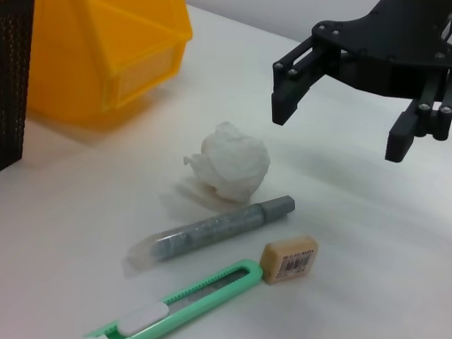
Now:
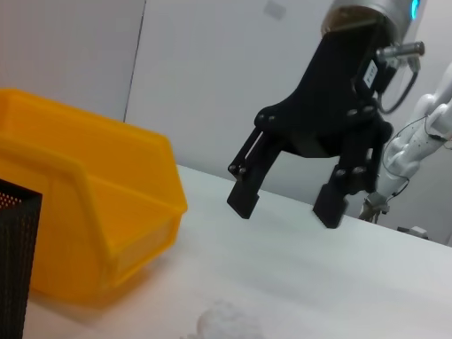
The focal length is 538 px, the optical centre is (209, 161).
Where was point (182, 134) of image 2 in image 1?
out of view
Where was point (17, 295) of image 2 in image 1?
[13, 104]
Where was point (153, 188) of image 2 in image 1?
[156, 12]
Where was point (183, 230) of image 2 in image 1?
[187, 65]
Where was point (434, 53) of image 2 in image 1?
out of view
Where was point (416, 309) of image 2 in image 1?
[422, 149]
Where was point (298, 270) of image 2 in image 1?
[304, 108]
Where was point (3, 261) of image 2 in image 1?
out of view
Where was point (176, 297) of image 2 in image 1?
[180, 126]
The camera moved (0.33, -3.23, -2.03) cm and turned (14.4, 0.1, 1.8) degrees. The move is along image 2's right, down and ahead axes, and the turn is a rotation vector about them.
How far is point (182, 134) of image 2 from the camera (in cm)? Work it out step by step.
In image 1: out of view, so can't triangulate
Depth by eye ~ 86.6 cm
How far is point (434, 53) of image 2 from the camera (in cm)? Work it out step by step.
In image 1: out of view, so can't triangulate
Depth by eye ~ 237.5 cm
